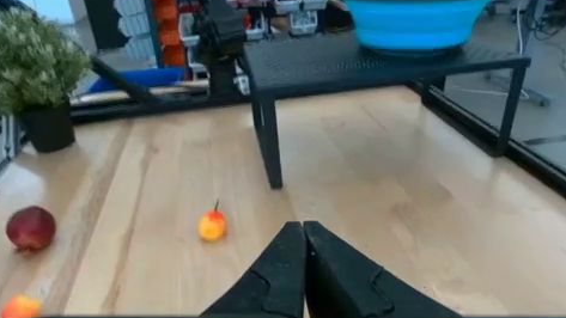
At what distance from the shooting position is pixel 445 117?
645 millimetres

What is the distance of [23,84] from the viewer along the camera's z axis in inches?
20.28

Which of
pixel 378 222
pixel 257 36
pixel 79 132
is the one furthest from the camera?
pixel 257 36

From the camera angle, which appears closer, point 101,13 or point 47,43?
point 47,43

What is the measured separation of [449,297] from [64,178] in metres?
0.52

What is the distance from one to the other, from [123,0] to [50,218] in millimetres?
2587

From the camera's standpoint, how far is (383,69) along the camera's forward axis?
456 mm

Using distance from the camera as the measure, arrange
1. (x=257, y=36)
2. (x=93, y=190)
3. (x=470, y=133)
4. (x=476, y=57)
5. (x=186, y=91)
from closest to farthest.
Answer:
(x=476, y=57), (x=93, y=190), (x=470, y=133), (x=186, y=91), (x=257, y=36)

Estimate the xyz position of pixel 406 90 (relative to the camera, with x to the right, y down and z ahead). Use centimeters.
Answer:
(24.3, -13.6, 78.0)

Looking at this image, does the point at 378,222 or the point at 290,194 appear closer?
the point at 378,222

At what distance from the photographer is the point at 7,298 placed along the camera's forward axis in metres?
0.35

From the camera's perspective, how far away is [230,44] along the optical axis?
2.283 ft

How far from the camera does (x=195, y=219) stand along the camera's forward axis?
1.459ft

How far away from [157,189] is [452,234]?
0.36 metres

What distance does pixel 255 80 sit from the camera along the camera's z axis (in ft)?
1.47

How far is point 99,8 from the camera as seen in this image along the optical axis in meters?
3.71

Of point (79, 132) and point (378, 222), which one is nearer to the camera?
point (378, 222)

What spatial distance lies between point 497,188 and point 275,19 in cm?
210.8

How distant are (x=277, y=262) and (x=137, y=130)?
0.66 m

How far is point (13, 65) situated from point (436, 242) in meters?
0.58

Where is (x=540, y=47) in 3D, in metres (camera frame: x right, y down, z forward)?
(2.557, -1.112, 3.968)

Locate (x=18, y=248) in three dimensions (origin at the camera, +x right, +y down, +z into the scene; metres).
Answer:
(-0.282, 0.095, 0.391)

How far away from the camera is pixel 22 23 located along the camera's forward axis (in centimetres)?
52.3
